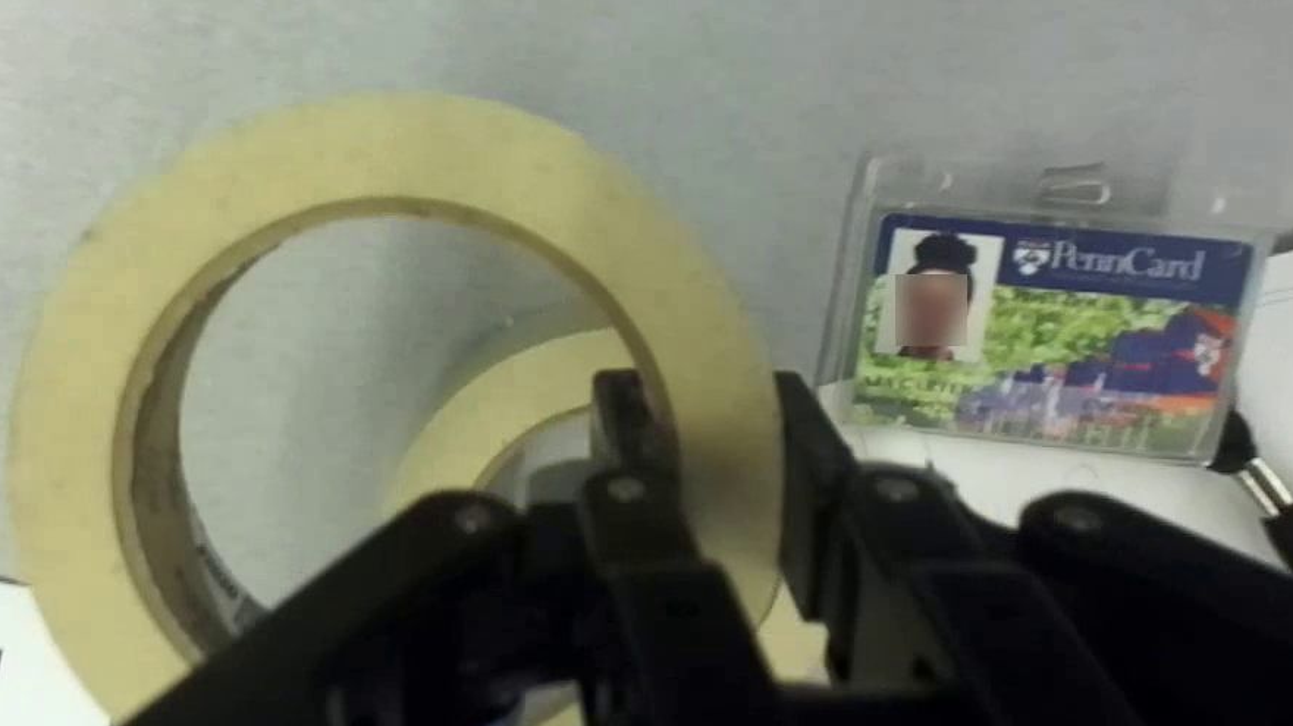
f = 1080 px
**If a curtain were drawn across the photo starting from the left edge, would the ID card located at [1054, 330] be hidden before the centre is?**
no

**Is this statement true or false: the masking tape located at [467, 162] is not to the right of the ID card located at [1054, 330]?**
true

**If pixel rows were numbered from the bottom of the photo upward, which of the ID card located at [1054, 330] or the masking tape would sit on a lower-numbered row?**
the ID card

